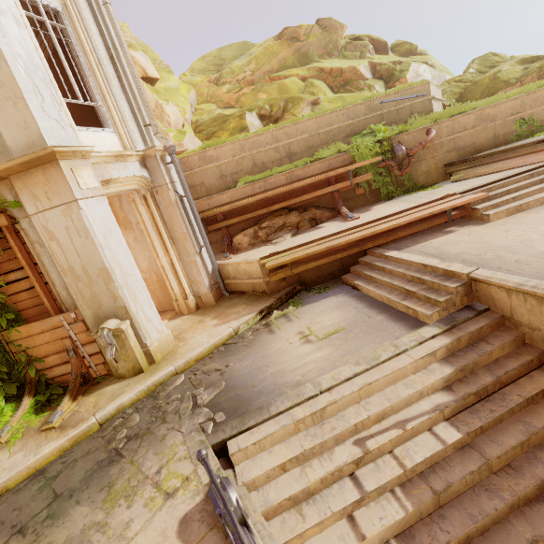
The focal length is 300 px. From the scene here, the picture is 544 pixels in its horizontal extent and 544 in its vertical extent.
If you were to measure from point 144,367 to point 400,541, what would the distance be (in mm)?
5097

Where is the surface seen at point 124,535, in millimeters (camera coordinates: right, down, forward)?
(-1599, 2852, 3315)

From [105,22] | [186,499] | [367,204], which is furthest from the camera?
[367,204]

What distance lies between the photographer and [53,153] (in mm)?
5160

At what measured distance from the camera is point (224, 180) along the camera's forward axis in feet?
35.3

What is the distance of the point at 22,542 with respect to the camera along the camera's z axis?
3620 millimetres

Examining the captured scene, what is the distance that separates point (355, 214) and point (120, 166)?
6.84 meters

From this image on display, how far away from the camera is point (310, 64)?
756 inches

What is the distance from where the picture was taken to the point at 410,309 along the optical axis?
552cm

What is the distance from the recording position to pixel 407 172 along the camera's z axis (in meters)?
9.95

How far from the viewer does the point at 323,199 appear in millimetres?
10374

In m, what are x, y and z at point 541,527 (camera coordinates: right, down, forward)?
(2.86, 2.71, 3.24)

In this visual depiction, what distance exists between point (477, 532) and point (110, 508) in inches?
165

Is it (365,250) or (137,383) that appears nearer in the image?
(137,383)

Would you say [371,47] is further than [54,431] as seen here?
Yes

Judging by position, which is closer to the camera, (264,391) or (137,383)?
(264,391)

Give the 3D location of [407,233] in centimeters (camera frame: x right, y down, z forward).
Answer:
(352, -102, 778)

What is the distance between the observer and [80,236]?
5.68 meters

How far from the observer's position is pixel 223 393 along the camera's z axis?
5120 millimetres

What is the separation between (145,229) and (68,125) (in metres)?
2.99

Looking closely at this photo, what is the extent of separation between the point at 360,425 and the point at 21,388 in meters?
6.95

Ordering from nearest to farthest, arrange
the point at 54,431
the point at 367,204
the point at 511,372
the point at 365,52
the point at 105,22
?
the point at 511,372 → the point at 54,431 → the point at 105,22 → the point at 367,204 → the point at 365,52

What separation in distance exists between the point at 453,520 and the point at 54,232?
7.41 metres
